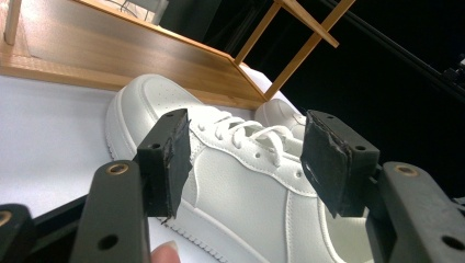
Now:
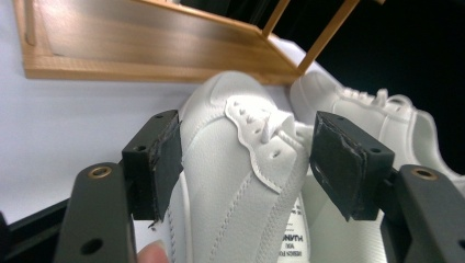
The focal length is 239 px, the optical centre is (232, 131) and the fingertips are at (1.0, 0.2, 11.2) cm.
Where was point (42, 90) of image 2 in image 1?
[17, 88]
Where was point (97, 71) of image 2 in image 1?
[73, 76]
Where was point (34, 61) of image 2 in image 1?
[11, 60]
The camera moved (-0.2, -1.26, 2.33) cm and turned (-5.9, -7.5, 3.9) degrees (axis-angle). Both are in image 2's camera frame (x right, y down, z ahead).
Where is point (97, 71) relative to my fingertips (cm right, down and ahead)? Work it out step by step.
Same point in image 1: (73, 76)
Lens distortion: small, but there's too little parallax to triangulate reliably
Depth by eye ≈ 22.4 cm
Right of the camera ≈ -12.8 cm
Down from the camera ≈ -5.7 cm
From the fingertips = (right, down, depth) - fingertips = (-12.8, -5.7, 22.4) - (1.0, 0.2, 11.2) = (-13.8, -5.9, 11.2) cm
Would the fingertips close on that exact spot? no
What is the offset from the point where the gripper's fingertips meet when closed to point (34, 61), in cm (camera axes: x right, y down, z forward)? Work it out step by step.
Same point in image 1: (11, 60)
Lens distortion: small
With the camera's turn undone = (11, 60) rotated by (5.9, 7.5, -3.9) degrees = (53, 55)
Disparity in x = 53 - 34 = 19 px
Pixels from centre = 53 - 232 = -179 px
Depth = (focal length × move right - pixels from centre × move ahead) / disparity = (239 × (-0.2) - (-179) × 2.33) / 19 = (-47.8 - (-417.07)) / 19 = 369.27 / 19 = 19.4 cm
Right of the camera ≈ -16.3 cm
Down from the camera ≈ -5.7 cm
From the fingertips = (right, down, depth) - fingertips = (-16.3, -5.7, 19.4) - (1.0, 0.2, 11.2) = (-17.3, -5.9, 8.2) cm
Would the fingertips close on that exact spot? no
